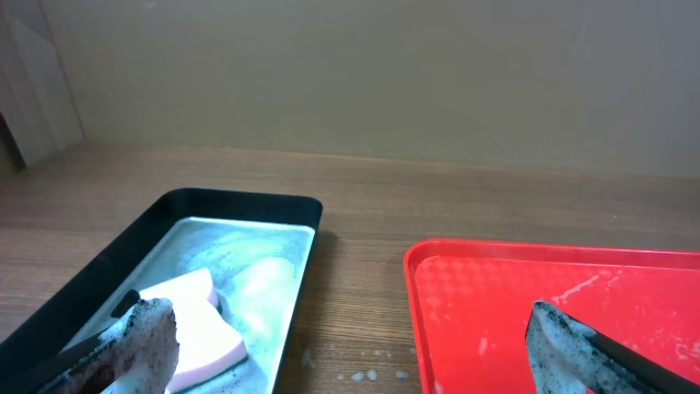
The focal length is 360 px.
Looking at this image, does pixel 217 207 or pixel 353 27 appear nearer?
pixel 217 207

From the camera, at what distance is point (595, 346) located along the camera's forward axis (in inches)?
2.74

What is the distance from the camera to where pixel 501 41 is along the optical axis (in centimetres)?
52.2

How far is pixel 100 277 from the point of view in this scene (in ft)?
1.018

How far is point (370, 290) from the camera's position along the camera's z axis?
0.346 m

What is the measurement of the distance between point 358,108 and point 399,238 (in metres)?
0.258

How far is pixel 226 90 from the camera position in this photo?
1.913ft

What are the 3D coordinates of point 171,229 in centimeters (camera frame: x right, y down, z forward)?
(-20.9, 3.6, 41.1)

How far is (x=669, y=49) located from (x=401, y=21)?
394 millimetres

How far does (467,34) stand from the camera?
521mm

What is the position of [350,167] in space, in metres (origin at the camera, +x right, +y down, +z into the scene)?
(-0.001, -0.049, 0.581)

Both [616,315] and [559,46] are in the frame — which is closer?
[616,315]

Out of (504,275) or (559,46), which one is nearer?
(504,275)

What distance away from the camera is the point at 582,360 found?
72mm

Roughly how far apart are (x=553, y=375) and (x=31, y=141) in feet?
2.376

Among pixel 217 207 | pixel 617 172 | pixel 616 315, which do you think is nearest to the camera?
pixel 616 315

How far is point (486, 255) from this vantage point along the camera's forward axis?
1.286 feet

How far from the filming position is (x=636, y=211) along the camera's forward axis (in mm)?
503

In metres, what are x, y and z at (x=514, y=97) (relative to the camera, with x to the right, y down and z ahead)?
(0.259, -0.159, 0.561)

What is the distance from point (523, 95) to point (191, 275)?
53.3 centimetres

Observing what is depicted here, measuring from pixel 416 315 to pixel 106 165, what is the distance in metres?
0.523

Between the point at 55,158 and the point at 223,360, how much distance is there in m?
0.530

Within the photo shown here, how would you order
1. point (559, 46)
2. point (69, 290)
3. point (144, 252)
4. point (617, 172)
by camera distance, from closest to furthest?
point (69, 290)
point (144, 252)
point (559, 46)
point (617, 172)
